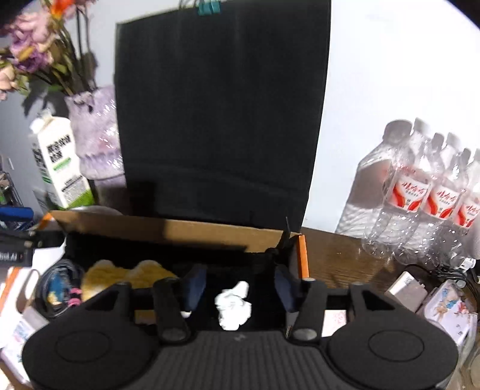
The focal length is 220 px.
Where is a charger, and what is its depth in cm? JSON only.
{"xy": [408, 289], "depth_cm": 23.0}
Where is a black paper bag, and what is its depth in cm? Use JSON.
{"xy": [222, 114], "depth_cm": 20.7}
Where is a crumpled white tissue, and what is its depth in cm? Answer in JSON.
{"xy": [234, 306], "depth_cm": 19.2}
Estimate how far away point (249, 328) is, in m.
0.188
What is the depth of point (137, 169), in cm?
27.9
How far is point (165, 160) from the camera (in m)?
0.261
